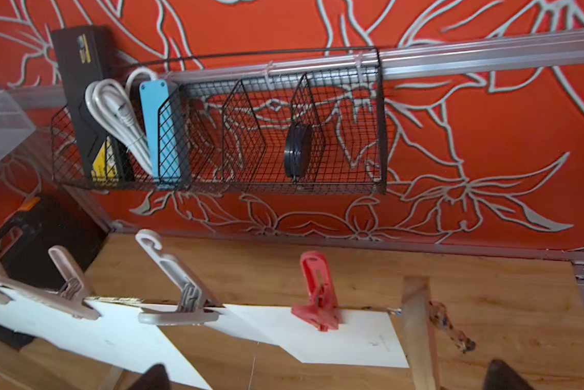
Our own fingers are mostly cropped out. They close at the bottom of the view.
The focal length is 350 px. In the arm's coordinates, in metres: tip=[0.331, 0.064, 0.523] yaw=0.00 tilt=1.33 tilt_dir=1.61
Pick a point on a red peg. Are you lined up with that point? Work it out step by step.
Red peg: at (319, 295)
Going straight down, the gripper lands: below the image
Gap right in the image ≈ -0.015 m
Gap up in the image ≈ 0.058 m
Image right, in the arm's axes = (cos(yaw), sin(yaw)) = (cos(0.00), sin(0.00)) = (1.000, 0.000)
Image up, in the arm's axes = (-sin(yaw), cos(yaw)) = (0.000, 1.000)
Move = gap right · image right + gap up · image up = -0.015 · (1.000, 0.000) + 0.058 · (0.000, 1.000) = (-0.015, 0.058) m
Goal = tip + move = (0.331, 0.064) + (-0.015, 0.058) = (0.316, 0.122) m
Distance to move = √((-0.015)² + 0.058²) = 0.060 m
Lined up (within 0.02 m)? 0.060 ≥ 0.02, so no
